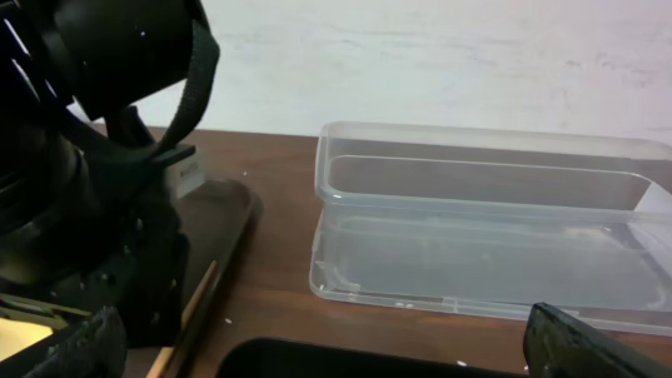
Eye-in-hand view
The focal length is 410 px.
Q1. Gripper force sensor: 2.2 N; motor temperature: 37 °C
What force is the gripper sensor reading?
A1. 2.2 N

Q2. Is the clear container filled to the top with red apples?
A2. No, there are no red apples in it.

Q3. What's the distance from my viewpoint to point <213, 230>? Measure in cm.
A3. The camera is 39.5 centimetres from point <213, 230>.

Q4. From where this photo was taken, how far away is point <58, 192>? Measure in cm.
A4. Approximately 15.8 centimetres.

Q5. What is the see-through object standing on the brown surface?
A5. It is a clear plastic container.

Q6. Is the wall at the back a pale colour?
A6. Yes, it's whitish.

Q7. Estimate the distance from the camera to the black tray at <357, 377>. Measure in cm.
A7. I'd estimate 24.2 centimetres.

